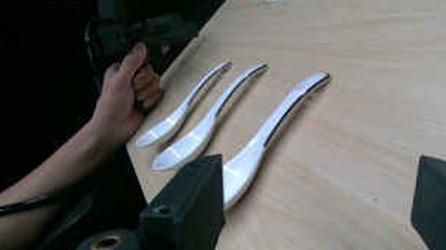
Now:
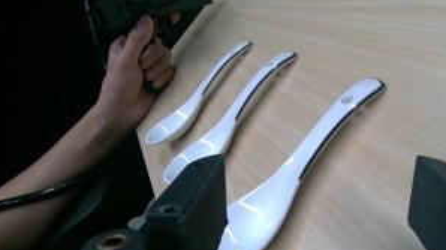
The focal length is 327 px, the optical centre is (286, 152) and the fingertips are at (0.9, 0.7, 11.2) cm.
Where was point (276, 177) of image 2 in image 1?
[244, 152]
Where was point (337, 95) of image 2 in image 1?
[293, 87]
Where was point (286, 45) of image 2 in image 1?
[258, 60]
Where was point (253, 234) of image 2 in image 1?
[230, 188]
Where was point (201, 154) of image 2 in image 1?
[188, 148]
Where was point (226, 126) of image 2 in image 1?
[208, 123]
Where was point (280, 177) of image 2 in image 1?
[248, 151]
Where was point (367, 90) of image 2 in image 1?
[315, 80]
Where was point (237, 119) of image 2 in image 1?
[217, 116]
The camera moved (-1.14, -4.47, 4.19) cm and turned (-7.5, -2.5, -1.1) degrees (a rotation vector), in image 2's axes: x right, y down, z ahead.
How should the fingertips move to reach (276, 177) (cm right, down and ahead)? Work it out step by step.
Same point in image 1: (244, 152)
Lens distortion: small
With the camera's turn undone = (244, 152) rotated by (7.5, 2.5, 1.1) degrees = (259, 108)
Shift in y = 108 - 177 = -69 px
Pixels from centre = 108 - 152 = -44 px
Depth = (focal length · move down - pixels from centre · move ahead) / shift = (327 · (-4.47) - (-44) · 4.19) / (-69) = (-1461.69 - (-184.36)) / (-69) = -1277.33 / (-69) = 18.5 cm
Right of the camera = (x - centre x) · depth / focal length = (276 - 286) · 18.5 / 327 = -0.6 cm
Down from the camera = (y - centre y) · depth / focal length = (177 - 152) · 18.5 / 327 = 1.4 cm
From the fingertips = (right, down, depth) - fingertips = (-0.6, 1.4, 18.5) - (0.9, 0.7, 11.2) = (-1.5, 0.7, 7.3) cm
Is that point where the fingertips would close? no
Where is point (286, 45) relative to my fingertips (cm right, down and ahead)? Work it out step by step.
Same point in image 1: (258, 60)
Lens distortion: small
With the camera's turn undone = (258, 60) rotated by (7.5, 2.5, 1.1) degrees = (274, 12)
Shift in y = 12 - 45 = -33 px
Pixels from centre = 12 - 152 = -140 px
Depth = (focal length · move down - pixels from centre · move ahead) / shift = (327 · (-4.47) - (-140) · 4.19) / (-33) = (-1461.69 - (-586.6)) / (-33) = -875.09 / (-33) = 26.5 cm
Right of the camera = (x - centre x) · depth / focal length = (286 - 286) · 26.5 / 327 = 0.0 cm
Down from the camera = (y - centre y) · depth / focal length = (45 - 152) · 26.5 / 327 = -8.7 cm
From the fingertips = (right, down, depth) - fingertips = (0.0, -8.7, 26.5) - (0.9, 0.7, 11.2) = (-0.9, -9.4, 15.3) cm
Is that point where the fingertips would close? no
